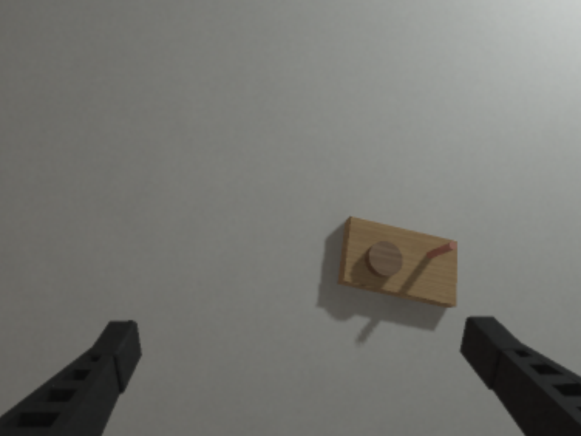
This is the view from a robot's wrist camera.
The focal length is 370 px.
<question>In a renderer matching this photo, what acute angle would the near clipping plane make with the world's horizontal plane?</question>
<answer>23 degrees</answer>
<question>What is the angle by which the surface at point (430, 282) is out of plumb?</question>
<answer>90 degrees</answer>
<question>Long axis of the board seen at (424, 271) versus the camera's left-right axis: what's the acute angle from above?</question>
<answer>9 degrees</answer>
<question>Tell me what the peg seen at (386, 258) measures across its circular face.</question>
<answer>2.3 centimetres</answer>
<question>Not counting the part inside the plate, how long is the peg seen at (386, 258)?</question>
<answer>0.7 centimetres</answer>
